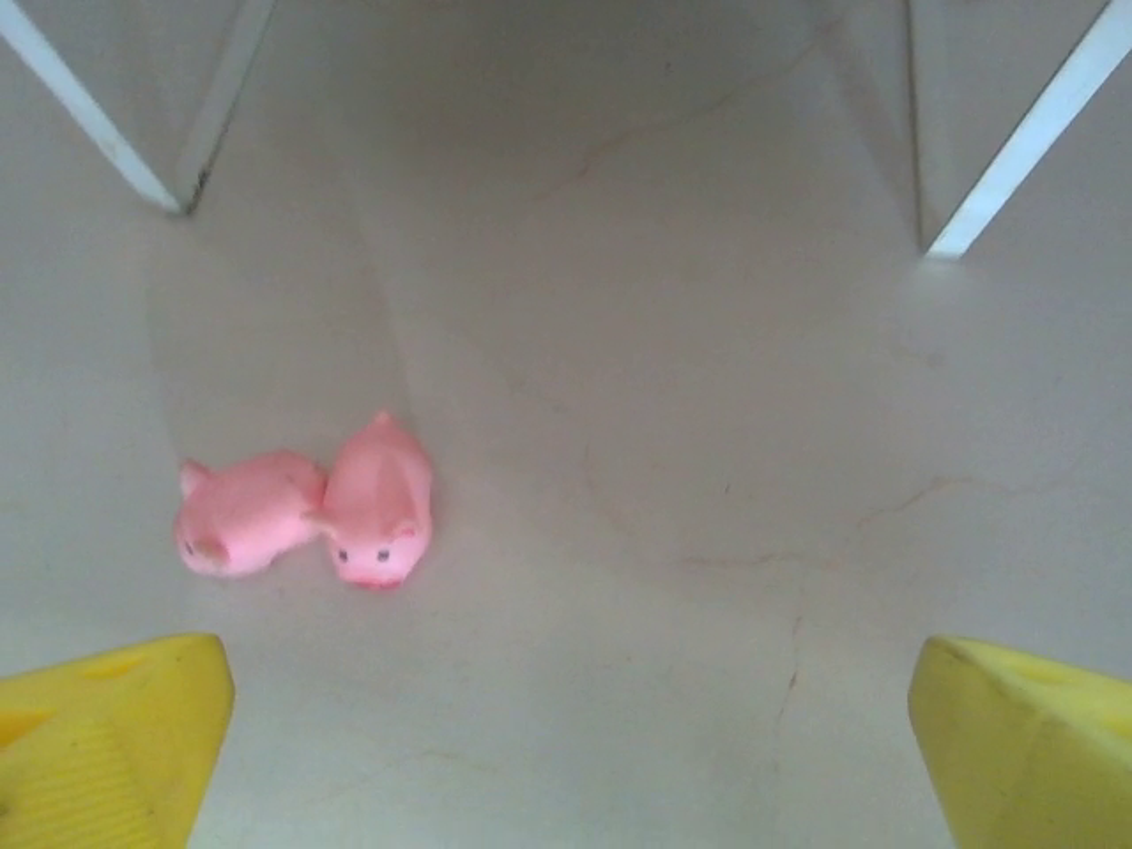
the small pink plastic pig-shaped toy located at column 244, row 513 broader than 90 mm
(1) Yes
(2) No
2
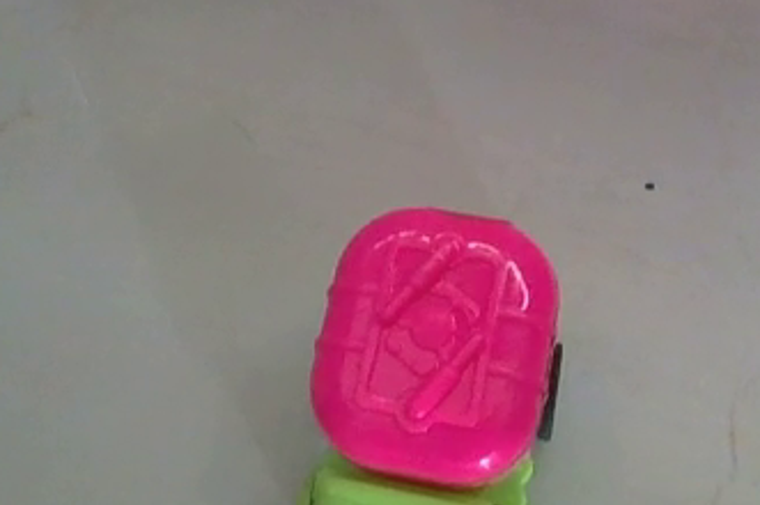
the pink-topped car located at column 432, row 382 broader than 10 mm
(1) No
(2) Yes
2
